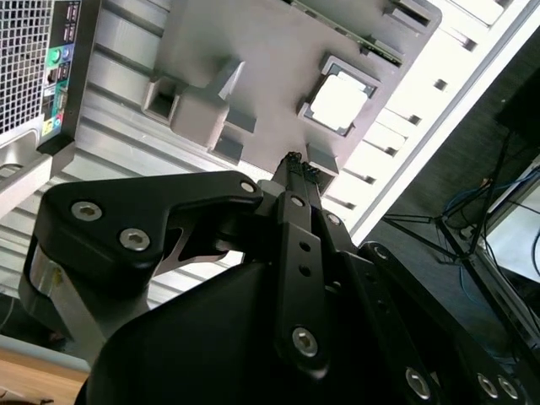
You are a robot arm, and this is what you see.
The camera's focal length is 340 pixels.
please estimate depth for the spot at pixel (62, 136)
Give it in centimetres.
34.3 cm
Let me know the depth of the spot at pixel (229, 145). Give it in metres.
0.342 m
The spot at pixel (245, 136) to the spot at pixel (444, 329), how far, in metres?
0.290 m
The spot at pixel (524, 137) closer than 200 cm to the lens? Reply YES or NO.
YES
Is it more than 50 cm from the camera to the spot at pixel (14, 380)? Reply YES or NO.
YES
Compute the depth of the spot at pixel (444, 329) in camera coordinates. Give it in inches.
3.6 in
